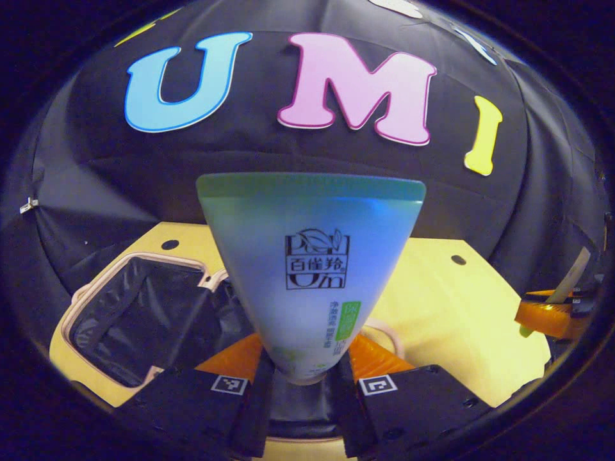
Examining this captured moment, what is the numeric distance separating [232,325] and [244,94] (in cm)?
50.0

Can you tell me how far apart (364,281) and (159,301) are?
35.7 centimetres

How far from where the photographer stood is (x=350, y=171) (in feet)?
1.514

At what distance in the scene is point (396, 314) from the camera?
0.333 meters

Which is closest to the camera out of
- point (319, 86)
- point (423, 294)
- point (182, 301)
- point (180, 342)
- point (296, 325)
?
point (296, 325)

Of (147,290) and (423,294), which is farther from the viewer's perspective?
(423,294)

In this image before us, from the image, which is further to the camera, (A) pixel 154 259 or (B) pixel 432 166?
(B) pixel 432 166

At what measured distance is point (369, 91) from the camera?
331mm

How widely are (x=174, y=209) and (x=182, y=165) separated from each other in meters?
0.180

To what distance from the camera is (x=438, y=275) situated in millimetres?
442

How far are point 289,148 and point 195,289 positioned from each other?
370 mm

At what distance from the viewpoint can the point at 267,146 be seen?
0.411m

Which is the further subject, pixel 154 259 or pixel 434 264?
pixel 434 264

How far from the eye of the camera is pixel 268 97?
33.5cm

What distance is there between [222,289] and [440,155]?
2.012ft

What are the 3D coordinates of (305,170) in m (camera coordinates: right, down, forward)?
(-0.003, -0.158, 0.457)

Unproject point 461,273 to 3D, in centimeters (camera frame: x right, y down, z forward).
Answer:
(43.9, 13.5, 45.1)

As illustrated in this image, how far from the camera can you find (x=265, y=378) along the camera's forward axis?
0.223 feet

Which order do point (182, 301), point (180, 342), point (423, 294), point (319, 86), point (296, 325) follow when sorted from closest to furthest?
point (296, 325) → point (180, 342) → point (182, 301) → point (319, 86) → point (423, 294)

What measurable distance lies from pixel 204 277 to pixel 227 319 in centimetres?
8.9

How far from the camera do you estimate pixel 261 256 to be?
0.164 ft

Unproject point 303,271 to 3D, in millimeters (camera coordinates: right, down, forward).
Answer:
(-1, 12, 52)

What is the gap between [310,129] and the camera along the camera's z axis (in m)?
0.389
